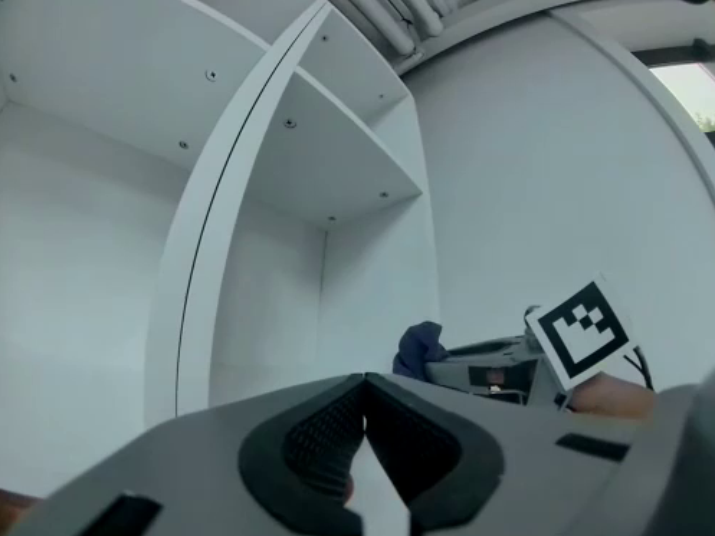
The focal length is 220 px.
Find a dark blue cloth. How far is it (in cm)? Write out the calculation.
Pixel: (417, 348)
Edges: (399, 342), (444, 357)
Size in pixels = sqrt((444 - 399)^2 + (357 - 342)^2) = 47 px
Real size ≈ 5.2 cm
Depth = focal length * real size / size in pixels = 220 * 5.2 / 47 = 24.3 cm
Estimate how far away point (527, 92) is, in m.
0.58
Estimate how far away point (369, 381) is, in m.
0.10
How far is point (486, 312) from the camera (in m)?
0.55
